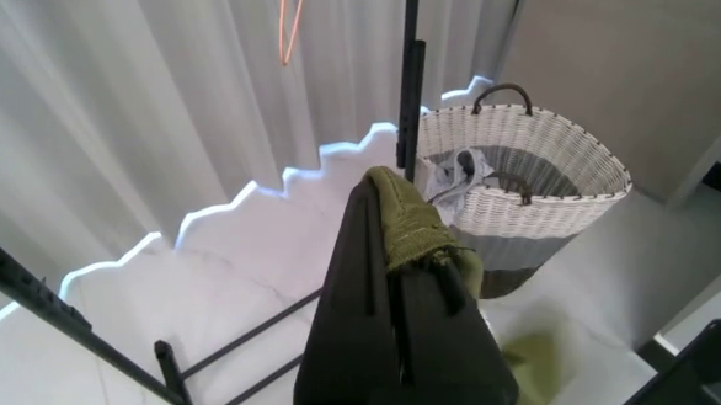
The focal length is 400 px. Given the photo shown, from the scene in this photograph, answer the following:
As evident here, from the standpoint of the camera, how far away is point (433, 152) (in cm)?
114.7

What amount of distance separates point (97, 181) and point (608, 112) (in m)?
1.678

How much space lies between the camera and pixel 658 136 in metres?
1.328

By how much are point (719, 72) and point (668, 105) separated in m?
0.143

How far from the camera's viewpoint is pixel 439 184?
2.746ft

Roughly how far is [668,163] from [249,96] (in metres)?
1.375

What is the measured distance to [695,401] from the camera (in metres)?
0.554

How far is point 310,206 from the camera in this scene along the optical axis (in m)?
1.455

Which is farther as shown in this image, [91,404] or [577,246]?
[577,246]

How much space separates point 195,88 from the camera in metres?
1.124

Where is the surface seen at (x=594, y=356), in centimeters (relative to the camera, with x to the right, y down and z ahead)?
(62.2, 40.9, 107.2)

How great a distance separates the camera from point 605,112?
4.676ft

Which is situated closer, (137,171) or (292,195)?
(137,171)

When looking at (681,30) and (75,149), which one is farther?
(681,30)

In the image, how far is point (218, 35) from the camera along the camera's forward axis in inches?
42.10

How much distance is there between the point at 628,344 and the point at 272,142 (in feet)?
3.990

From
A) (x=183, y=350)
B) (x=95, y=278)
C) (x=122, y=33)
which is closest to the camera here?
(x=122, y=33)

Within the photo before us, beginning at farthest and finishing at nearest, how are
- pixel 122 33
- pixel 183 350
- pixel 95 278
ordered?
1. pixel 95 278
2. pixel 183 350
3. pixel 122 33

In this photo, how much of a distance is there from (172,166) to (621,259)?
1.441 meters

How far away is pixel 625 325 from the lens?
3.687 ft

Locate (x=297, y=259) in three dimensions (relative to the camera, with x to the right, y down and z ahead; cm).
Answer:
(-20.7, 18.6, 130.6)

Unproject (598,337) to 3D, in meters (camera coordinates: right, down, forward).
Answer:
(0.650, 0.370, 1.104)

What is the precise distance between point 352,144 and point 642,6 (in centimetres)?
104.4
